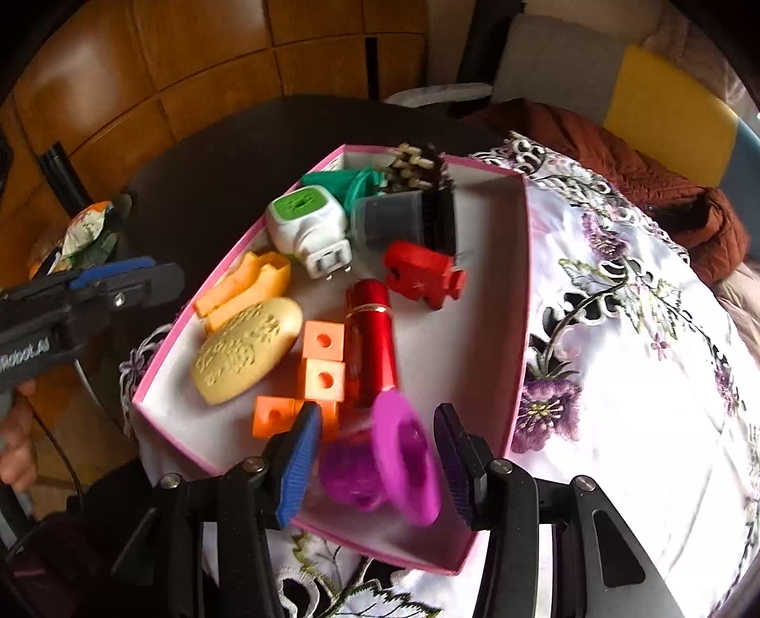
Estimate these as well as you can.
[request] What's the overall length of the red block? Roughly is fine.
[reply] 2 inches.
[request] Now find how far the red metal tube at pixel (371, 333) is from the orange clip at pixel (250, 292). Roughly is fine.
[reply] 3 inches.
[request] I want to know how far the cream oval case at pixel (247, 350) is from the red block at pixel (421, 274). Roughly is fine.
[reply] 4 inches.
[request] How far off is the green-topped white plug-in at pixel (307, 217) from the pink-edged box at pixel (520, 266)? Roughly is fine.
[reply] 6 inches.
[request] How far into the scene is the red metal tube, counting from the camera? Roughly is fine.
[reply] 6 inches.
